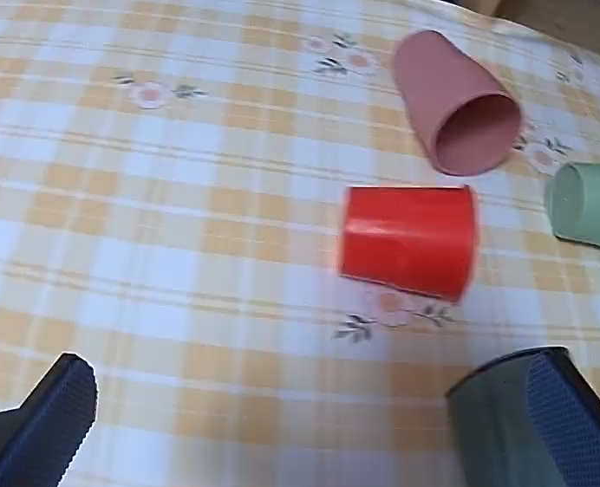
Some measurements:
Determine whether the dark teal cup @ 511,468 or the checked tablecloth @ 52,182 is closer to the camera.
dark teal cup
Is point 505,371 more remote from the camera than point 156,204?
No.
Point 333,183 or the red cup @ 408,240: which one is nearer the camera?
red cup @ 408,240
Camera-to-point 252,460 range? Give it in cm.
23.3
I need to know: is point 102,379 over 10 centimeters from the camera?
Yes.
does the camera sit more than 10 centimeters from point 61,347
Yes.
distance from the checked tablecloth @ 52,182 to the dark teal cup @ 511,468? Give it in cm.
29.4
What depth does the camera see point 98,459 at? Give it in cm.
21.8
